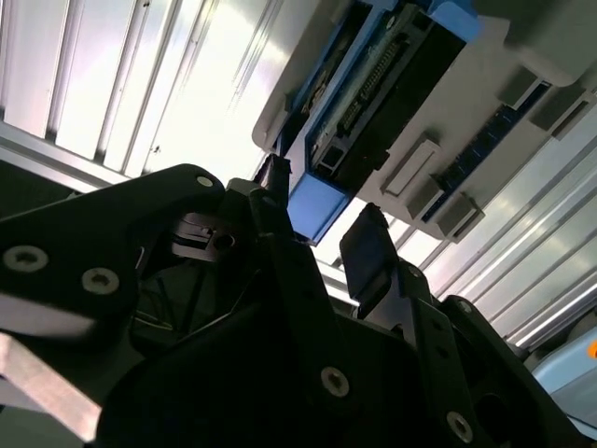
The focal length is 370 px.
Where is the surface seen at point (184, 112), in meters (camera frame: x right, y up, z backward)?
(-0.090, 0.086, -0.293)

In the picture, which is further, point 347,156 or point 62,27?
point 62,27

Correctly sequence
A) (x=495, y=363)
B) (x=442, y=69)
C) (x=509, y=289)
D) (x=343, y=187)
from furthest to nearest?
(x=509, y=289)
(x=343, y=187)
(x=442, y=69)
(x=495, y=363)

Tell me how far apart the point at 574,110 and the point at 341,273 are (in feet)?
0.777

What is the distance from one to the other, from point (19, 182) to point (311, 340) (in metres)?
0.371

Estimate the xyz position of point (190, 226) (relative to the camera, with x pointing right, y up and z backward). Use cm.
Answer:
(-3.0, -0.1, -10.3)

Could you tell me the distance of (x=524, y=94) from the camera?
0.831 ft

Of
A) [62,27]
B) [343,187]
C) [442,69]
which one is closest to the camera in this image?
[442,69]

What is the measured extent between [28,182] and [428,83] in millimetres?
357

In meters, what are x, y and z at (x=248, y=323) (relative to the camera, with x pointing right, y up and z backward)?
(-0.010, -0.022, -0.079)

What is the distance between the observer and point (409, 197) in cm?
32.0

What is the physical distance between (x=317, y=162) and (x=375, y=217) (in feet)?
0.106

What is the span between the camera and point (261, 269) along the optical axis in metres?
0.093

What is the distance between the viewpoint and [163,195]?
0.095m

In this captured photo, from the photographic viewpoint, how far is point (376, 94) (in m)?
0.133

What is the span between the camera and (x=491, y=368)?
100 mm

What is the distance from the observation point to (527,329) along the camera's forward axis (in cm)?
43.0

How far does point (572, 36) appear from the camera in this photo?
12.9 centimetres

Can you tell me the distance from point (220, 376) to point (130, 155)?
0.953 ft

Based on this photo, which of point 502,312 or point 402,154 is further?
point 502,312

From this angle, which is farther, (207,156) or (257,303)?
(207,156)

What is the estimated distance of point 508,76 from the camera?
268 mm

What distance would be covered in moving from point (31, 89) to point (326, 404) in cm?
33.2
